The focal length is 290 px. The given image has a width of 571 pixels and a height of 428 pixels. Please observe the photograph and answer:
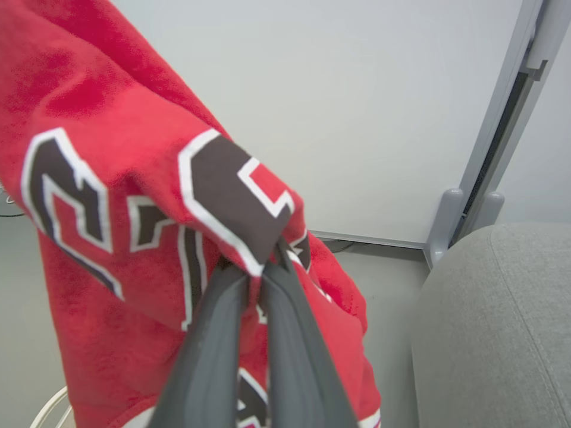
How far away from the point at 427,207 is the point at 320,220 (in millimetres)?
245

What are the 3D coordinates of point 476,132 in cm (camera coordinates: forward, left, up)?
(58.2, -36.6, 15.6)

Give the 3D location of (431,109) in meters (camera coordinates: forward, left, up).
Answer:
(0.570, -0.276, 0.198)

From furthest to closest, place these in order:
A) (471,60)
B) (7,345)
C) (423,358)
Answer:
(7,345) > (471,60) > (423,358)

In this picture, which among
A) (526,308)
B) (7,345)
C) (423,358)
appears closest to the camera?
(526,308)

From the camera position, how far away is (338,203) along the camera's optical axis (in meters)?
0.72

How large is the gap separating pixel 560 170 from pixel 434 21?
0.39 meters

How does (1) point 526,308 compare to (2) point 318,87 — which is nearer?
(1) point 526,308

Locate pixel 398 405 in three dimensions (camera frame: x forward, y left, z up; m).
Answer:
(0.518, -0.196, -0.335)

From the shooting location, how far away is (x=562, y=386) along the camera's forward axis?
226 millimetres

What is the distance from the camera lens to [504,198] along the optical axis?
2.118ft

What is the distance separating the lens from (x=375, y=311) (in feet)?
2.23

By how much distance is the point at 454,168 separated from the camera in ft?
2.07

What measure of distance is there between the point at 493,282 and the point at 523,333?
69 mm

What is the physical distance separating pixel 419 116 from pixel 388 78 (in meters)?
0.10

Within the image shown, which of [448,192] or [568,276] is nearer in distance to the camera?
[568,276]

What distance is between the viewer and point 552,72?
1.644 feet

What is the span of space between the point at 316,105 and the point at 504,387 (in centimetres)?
52.0

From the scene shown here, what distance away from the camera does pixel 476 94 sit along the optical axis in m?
0.54

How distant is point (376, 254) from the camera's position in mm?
832

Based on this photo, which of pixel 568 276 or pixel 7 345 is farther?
pixel 7 345

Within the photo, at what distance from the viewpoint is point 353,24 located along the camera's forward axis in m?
0.51

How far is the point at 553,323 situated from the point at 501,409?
0.294 ft
